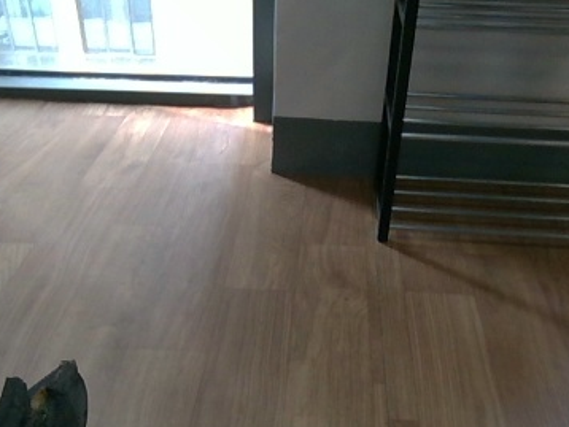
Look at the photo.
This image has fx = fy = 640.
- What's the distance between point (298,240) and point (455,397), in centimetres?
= 37.8
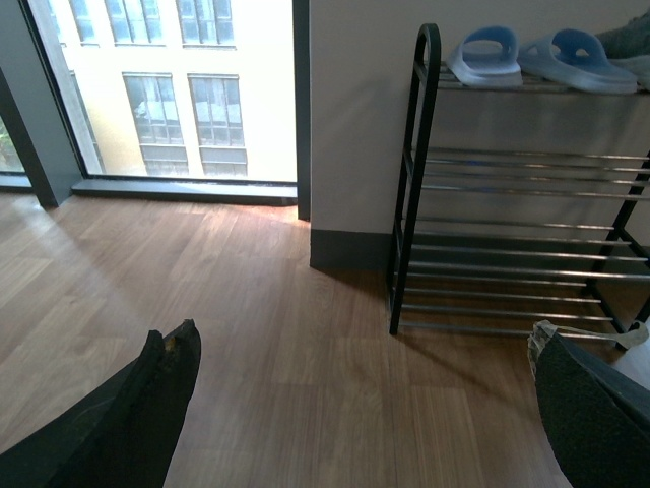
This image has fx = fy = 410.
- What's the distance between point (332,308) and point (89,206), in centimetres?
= 85.3
